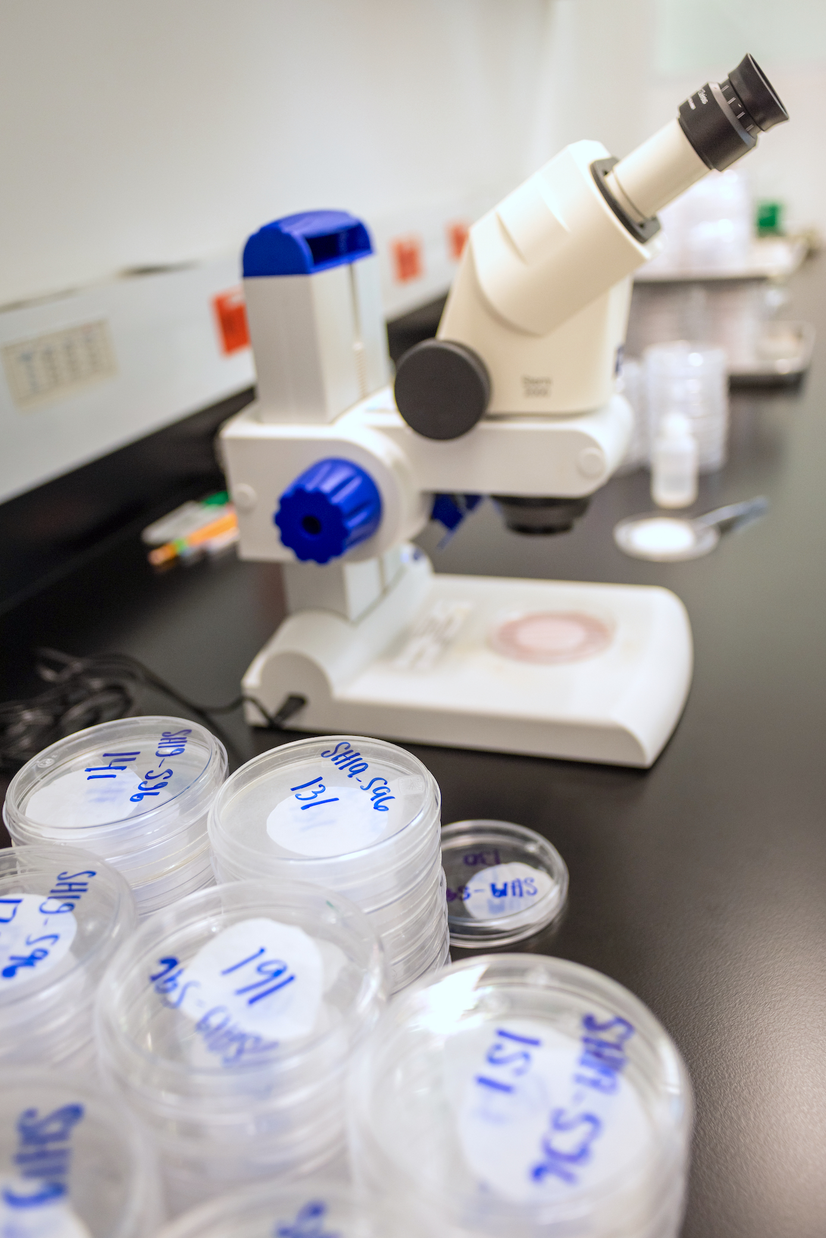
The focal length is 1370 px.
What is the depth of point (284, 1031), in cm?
46.9
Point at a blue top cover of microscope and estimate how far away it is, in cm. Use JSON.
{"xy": [306, 244], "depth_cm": 72.8}
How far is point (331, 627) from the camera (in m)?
0.799
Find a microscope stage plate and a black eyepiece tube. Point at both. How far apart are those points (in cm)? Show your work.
Microscope stage plate: pixel (490, 668), depth ≈ 79.4 cm
Black eyepiece tube: pixel (731, 114), depth ≈ 62.8 cm
Difference in the image plane ≈ 27.9 cm
Depth difference = 79.4 - 62.8 = 16.6 cm
Total distance = √(difference in the image plane² + depth difference²) = √(27.9² + 16.6²) = 32.5 cm
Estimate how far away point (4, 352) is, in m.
0.950
